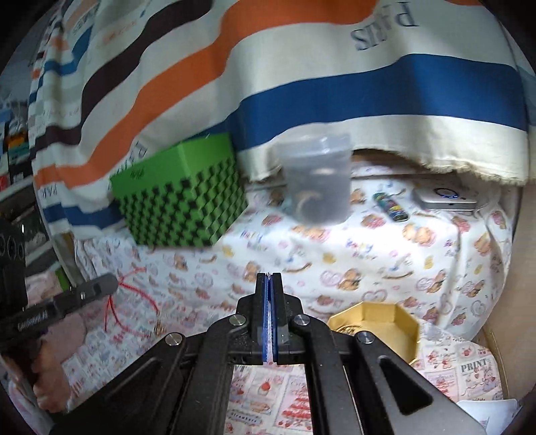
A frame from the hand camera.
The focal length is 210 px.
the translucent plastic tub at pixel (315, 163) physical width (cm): 7.5
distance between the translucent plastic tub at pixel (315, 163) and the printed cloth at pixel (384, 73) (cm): 15.6
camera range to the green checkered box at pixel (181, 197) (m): 0.228
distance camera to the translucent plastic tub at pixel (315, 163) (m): 0.208
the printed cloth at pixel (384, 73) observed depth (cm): 16.9
